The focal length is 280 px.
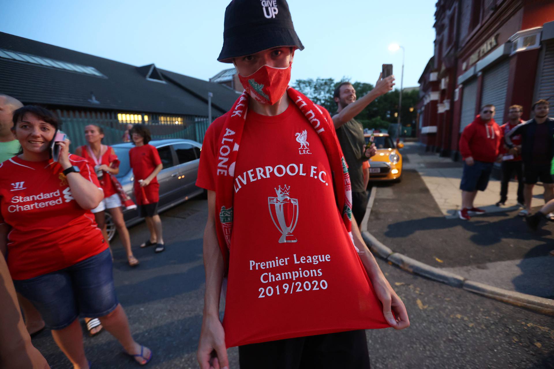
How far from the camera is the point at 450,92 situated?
16.2 metres

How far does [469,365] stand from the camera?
227 centimetres

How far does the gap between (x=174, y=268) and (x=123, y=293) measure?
0.76m

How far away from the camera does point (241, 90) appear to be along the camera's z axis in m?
45.6

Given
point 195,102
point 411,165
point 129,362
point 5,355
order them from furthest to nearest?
1. point 195,102
2. point 411,165
3. point 129,362
4. point 5,355

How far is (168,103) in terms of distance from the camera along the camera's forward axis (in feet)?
79.3

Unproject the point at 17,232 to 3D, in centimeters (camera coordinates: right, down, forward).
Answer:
(-185, 34, 201)

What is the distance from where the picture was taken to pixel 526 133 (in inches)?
206

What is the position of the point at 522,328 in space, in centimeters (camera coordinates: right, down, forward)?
(231, 135, 265)

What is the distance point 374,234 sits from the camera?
16.3 ft

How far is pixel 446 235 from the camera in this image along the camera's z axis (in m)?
4.82

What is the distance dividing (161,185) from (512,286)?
6174 mm

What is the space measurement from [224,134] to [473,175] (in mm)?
6035

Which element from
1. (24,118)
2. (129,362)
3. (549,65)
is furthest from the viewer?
(549,65)

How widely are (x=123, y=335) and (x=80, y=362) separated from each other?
1.15ft

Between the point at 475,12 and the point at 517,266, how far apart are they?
13676mm

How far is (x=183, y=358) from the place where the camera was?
2486 millimetres

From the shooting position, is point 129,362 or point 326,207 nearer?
point 326,207

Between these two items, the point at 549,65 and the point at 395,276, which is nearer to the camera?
the point at 395,276

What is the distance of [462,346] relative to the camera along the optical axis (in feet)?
8.08

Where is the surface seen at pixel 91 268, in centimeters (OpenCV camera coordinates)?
(-142, 65, 217)

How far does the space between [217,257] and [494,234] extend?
5260mm

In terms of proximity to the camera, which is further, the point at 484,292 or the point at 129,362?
the point at 484,292
